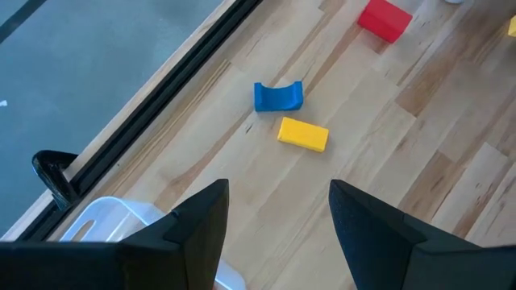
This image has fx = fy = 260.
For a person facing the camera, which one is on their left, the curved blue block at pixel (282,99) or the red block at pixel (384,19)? the red block
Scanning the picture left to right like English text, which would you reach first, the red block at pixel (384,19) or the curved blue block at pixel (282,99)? the curved blue block
